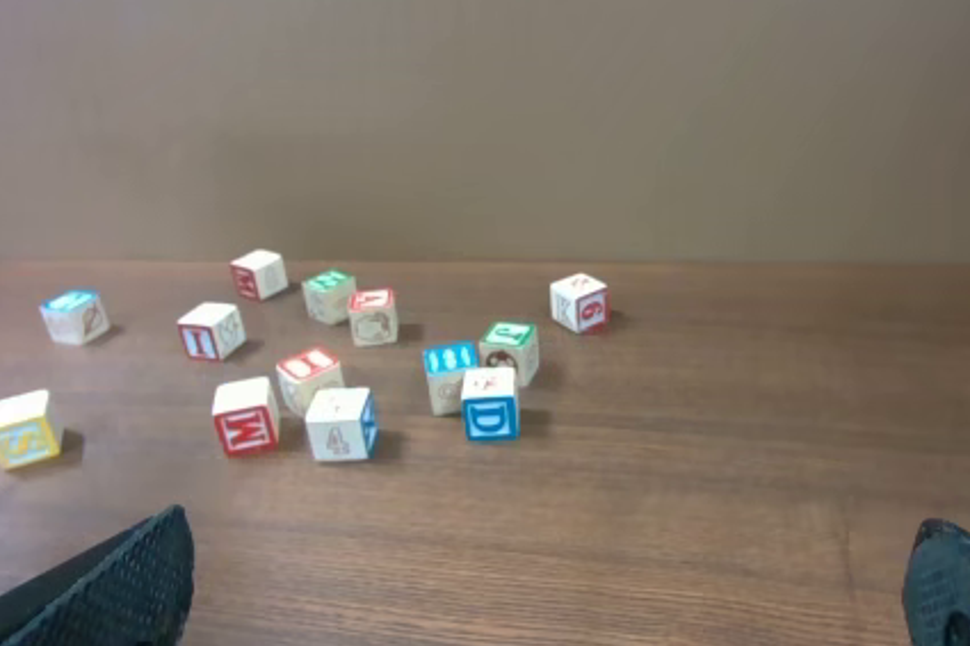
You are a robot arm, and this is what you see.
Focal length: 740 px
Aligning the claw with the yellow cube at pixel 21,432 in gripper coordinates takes 30.3 cm left and 18.0 cm down.
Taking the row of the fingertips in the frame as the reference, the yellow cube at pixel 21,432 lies above it.
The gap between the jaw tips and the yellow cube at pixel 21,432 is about 44.4 cm.
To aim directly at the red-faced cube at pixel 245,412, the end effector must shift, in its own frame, down.
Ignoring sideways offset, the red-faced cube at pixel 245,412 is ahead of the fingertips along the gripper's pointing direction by 27.1 cm.
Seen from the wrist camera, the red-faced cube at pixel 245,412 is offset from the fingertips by 17.1 cm left.
